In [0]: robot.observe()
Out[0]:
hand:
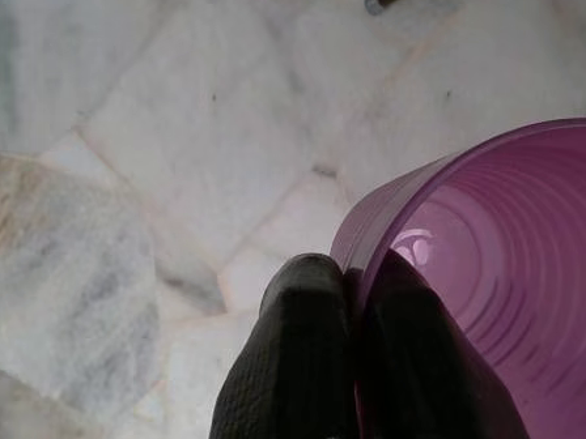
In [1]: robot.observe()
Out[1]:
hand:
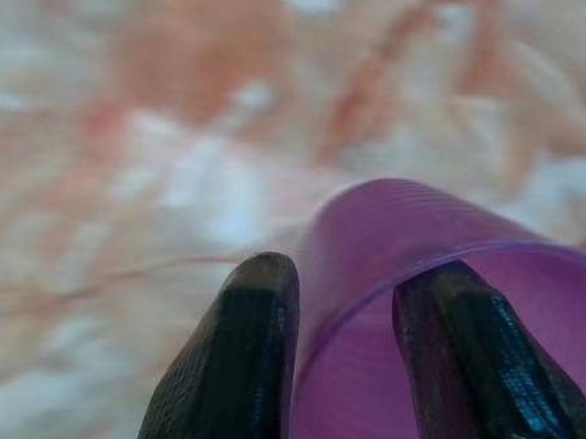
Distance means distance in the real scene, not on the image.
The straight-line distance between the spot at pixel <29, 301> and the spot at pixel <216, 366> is 23 cm.
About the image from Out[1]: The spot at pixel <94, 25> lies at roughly 31 cm from the camera.
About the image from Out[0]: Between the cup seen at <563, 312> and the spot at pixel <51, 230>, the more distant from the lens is the spot at pixel <51, 230>.
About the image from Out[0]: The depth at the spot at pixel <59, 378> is 82 cm.
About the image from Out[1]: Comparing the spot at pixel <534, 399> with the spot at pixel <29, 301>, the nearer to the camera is the spot at pixel <534, 399>.
